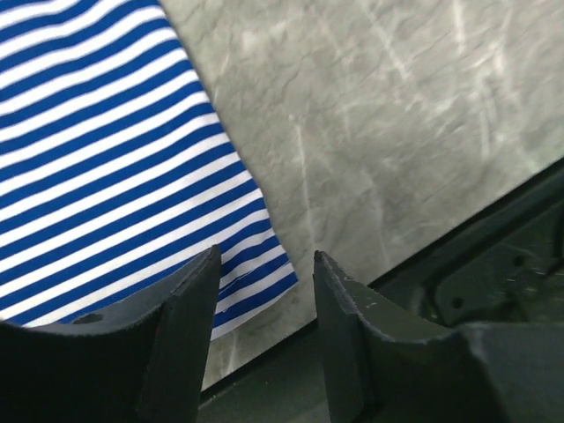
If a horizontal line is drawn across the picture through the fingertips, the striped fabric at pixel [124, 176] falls above it.
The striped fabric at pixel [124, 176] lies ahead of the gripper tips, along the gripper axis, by 2.7 cm.
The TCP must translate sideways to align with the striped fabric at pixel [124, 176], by 6.3 cm left.
